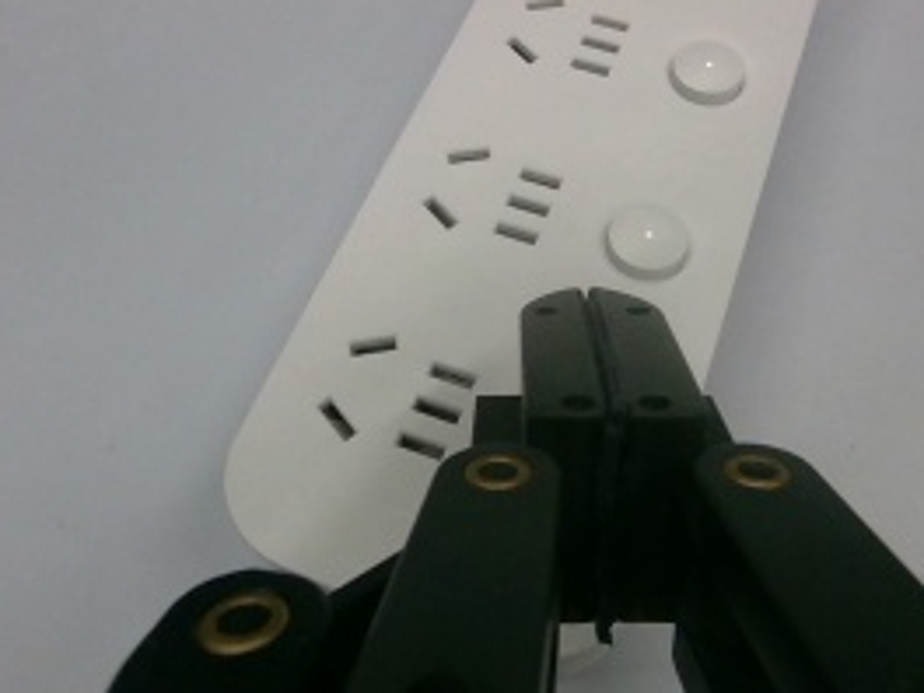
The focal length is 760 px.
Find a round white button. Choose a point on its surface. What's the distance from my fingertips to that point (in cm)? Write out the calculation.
Where the fingertips would meet: pixel (565, 355), depth ~ 10.8 cm
Round white button: pixel (708, 75), depth ~ 15.3 cm
Ahead = object depth - fingertip depth = 15.3 - 10.8 = 4.5 cm
Right of the fingertips ~ 3.1 cm
Down from the fingertips ~ -5.9 cm
Total distance = sqrt(ahead**2 + right**2 + down**2) = sqrt(4.5**2 + 3.1**2 + (-5.9)**2) = 8.0 cm
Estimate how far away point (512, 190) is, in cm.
14.4
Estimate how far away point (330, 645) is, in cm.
6.3
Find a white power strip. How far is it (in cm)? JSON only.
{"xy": [575, 169], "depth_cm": 14.6}
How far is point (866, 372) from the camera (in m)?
0.16
